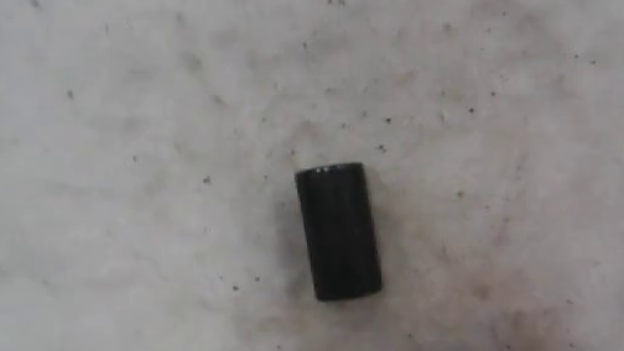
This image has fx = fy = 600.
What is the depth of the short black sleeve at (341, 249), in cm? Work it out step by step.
Physical size ≈ 3.3 cm
Edges: (328, 166), (350, 298)
Size in the image = √((350 − 328)² + (298 − 166)²) = 134 px
Depth = focal length × physical size ÷ size in the image = 600 × 3.3 ÷ 134 = 14.8 cm
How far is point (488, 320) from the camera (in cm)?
16.7
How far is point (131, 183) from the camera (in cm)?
15.9
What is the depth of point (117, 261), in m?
0.16
